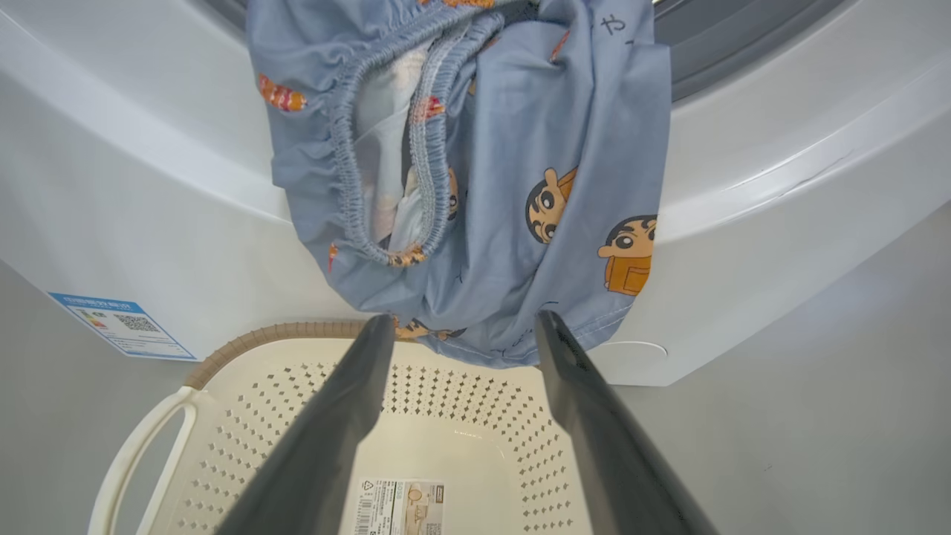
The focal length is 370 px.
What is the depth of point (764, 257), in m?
0.248
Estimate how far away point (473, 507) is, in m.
0.341
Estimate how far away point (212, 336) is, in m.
0.313
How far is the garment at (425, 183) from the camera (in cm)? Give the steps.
Real size ~ 17.8 cm
Edges: (276, 183), (660, 183)
Apparent size = 660 - 276 = 384 px
Distance from the camera = focal length * real size / apparent size = 370 * 17.8 / 384 = 17.2 cm
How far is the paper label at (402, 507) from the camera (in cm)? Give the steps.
Real size ~ 7.7 cm
Edges: (357, 506), (442, 509)
Apparent size = sqrt((442 - 357)**2 + (509 - 506)**2) = 85 px
Distance from the camera = focal length * real size / apparent size = 370 * 7.7 / 85 = 33.5 cm
